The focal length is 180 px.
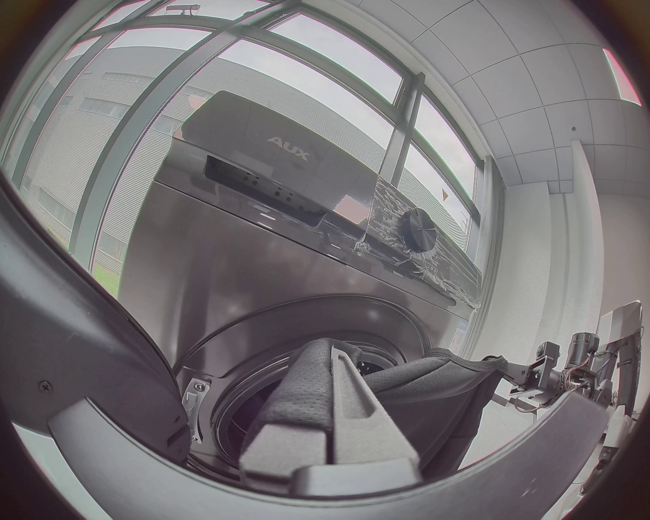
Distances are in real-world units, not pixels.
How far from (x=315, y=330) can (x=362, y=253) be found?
101 millimetres

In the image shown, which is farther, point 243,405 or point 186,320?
point 243,405

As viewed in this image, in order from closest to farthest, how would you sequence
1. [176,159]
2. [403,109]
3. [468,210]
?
1. [176,159]
2. [403,109]
3. [468,210]

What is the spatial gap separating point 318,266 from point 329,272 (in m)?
0.014

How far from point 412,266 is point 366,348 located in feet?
0.406

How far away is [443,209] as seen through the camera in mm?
1474

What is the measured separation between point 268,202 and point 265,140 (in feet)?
0.201

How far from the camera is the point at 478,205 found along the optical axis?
5.808ft

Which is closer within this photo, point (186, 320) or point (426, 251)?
point (186, 320)

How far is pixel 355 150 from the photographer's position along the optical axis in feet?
3.443

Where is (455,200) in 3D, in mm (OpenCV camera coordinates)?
(1404, -633, 1582)

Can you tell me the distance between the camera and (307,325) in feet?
0.609

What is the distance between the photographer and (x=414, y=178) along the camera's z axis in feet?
4.052

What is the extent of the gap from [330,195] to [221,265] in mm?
121

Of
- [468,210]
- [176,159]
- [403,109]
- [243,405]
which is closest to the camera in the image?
[176,159]

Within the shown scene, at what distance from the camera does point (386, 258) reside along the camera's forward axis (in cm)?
20.1

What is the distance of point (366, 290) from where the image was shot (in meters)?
0.201

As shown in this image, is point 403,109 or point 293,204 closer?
point 293,204

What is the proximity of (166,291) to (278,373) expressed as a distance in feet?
0.465

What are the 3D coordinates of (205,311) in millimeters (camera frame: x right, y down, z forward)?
(-111, 49, 141)

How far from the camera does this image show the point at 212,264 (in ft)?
0.460

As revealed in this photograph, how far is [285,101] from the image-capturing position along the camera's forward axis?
0.820 m

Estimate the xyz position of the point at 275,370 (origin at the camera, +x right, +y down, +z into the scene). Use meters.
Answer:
(-0.055, 0.123, 0.171)
